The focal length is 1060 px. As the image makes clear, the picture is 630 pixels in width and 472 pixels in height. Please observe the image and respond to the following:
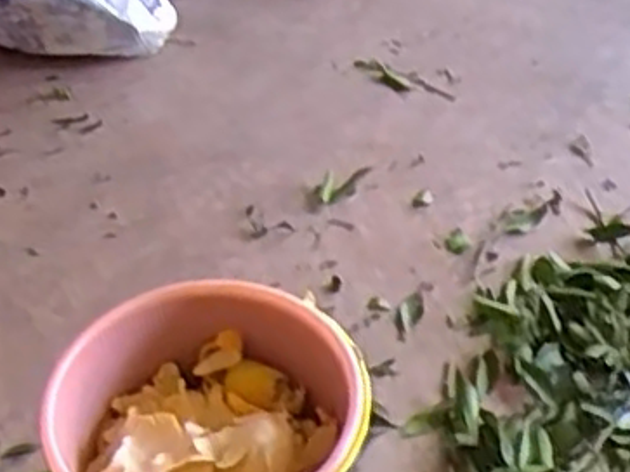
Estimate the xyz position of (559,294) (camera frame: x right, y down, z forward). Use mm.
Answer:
(253, 60, 1115)

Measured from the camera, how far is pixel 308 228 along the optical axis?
120.4 cm

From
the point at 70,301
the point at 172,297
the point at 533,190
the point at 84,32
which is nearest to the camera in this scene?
the point at 172,297

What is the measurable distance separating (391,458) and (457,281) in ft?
0.797

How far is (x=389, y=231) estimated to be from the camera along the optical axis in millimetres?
1202

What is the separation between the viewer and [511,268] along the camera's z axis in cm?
115.2

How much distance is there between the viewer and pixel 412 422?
1000 mm

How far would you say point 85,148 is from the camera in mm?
1308

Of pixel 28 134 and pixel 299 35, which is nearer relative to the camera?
pixel 28 134

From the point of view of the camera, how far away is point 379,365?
1063 mm

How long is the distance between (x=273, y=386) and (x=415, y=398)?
0.812 ft

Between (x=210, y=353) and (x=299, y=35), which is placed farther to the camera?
(x=299, y=35)

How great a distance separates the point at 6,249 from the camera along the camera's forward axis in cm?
118.7

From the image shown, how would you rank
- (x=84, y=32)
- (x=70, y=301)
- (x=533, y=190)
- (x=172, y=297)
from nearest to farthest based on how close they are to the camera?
1. (x=172, y=297)
2. (x=70, y=301)
3. (x=533, y=190)
4. (x=84, y=32)

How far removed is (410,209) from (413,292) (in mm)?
134

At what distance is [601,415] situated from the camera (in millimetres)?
995

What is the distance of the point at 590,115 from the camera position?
134.3 centimetres

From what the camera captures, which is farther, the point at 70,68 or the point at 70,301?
the point at 70,68

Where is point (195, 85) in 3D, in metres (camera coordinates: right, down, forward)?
(-0.161, -0.201, 1.412)

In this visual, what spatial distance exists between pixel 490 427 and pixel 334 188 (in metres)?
0.383

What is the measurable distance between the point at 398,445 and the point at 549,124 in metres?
0.522

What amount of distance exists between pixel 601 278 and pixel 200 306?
19.68 inches

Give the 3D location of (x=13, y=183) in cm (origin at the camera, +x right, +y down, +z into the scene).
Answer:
(-36.7, -6.4, 127.4)
